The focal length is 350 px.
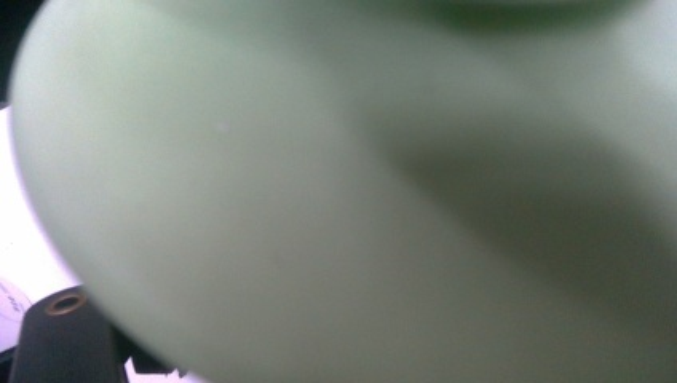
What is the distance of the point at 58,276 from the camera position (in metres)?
0.247
